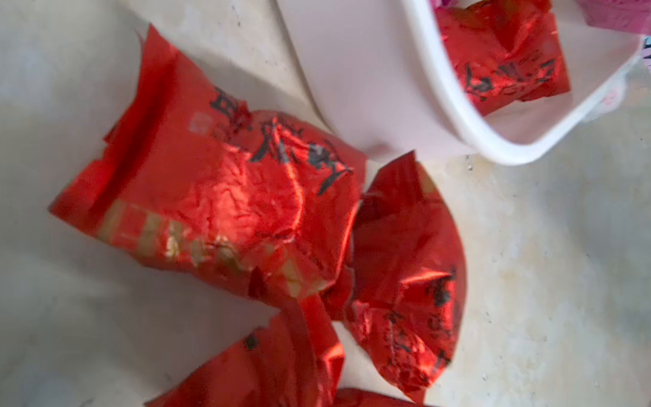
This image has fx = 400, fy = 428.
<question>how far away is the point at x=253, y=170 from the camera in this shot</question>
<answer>The camera is 11.0 centimetres from the point at x=253, y=170.</answer>
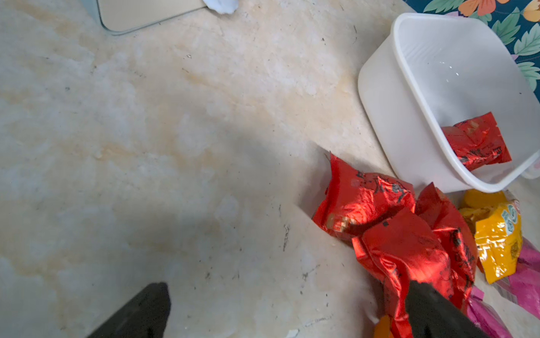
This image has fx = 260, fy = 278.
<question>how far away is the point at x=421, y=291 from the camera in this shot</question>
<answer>The camera is 8.8 centimetres from the point at x=421, y=291.</answer>
